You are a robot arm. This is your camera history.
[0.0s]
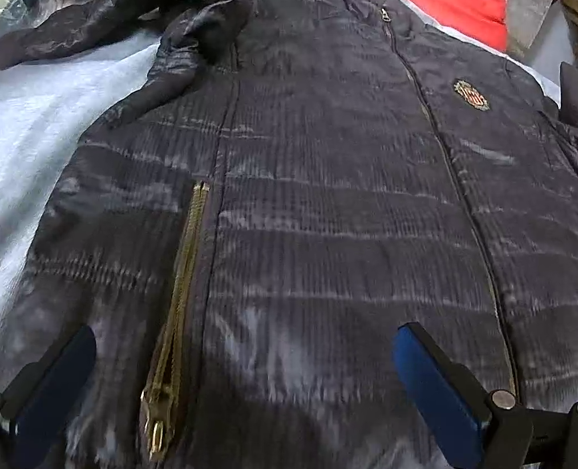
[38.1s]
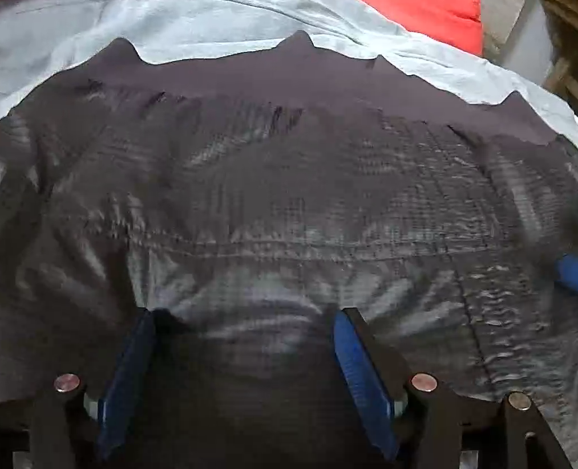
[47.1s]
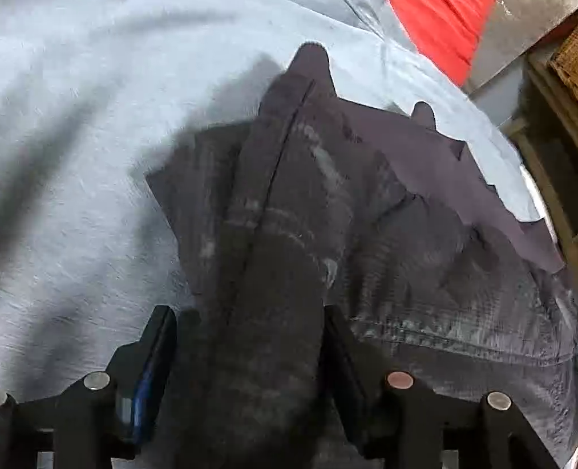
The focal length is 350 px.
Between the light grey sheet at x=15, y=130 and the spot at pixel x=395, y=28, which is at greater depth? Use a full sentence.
Between the light grey sheet at x=15, y=130 and the spot at pixel x=395, y=28, the one lying at greater depth is the spot at pixel x=395, y=28.
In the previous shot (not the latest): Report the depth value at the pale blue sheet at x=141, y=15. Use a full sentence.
The pale blue sheet at x=141, y=15 lies at roughly 298 mm from the camera.
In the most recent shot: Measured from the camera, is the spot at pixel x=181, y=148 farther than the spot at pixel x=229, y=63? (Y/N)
N.
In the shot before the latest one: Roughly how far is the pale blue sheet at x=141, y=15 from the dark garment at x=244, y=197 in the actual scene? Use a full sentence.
A string stretched from the pale blue sheet at x=141, y=15 to the dark garment at x=244, y=197 would measure 305 mm.
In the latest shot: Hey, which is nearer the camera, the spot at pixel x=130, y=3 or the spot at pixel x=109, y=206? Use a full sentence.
Between the spot at pixel x=130, y=3 and the spot at pixel x=109, y=206, the one more in the foreground is the spot at pixel x=109, y=206.
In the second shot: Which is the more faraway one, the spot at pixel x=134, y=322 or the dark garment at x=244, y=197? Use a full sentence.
Between the spot at pixel x=134, y=322 and the dark garment at x=244, y=197, the one lying at greater depth is the dark garment at x=244, y=197.
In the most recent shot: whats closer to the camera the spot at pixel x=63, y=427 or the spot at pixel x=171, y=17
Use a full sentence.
Of the spot at pixel x=63, y=427 and the spot at pixel x=171, y=17, the lower depth value goes to the spot at pixel x=63, y=427.
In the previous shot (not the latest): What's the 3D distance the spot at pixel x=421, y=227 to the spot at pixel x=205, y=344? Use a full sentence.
The straight-line distance between the spot at pixel x=421, y=227 and the spot at pixel x=205, y=344 is 97 mm.
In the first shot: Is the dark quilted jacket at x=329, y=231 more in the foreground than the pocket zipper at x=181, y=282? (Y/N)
N.
